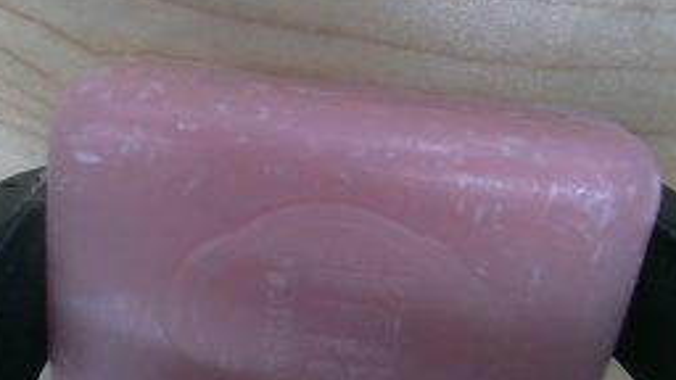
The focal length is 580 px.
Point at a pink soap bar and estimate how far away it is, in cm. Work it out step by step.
Location: (344, 252)
Edge pixels: (47, 241), (628, 303)
Apparent span = √((628 − 47)² + (303 − 241)²) = 584 px
Physical span ≈ 7.0 cm
Depth = focal length × physical span ÷ apparent span = 580 × 7.0 ÷ 584 = 7.0 cm
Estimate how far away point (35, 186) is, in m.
0.077
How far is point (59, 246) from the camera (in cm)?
6.9
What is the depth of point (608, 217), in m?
0.063
